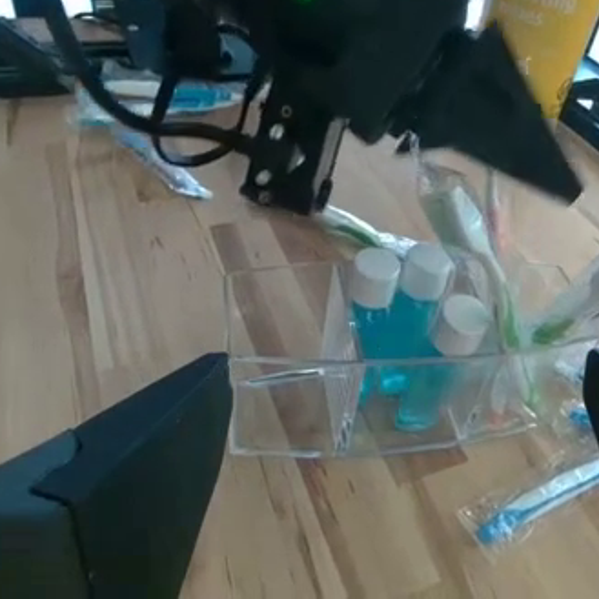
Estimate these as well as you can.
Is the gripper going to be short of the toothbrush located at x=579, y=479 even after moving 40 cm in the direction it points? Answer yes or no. no
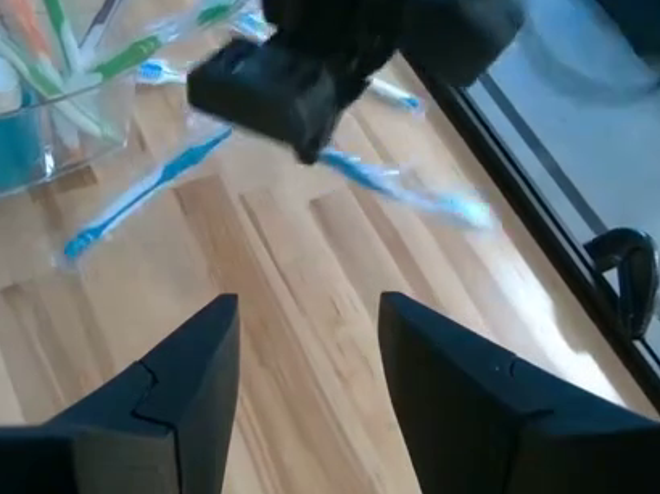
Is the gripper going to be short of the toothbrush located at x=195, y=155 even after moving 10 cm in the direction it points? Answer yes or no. yes
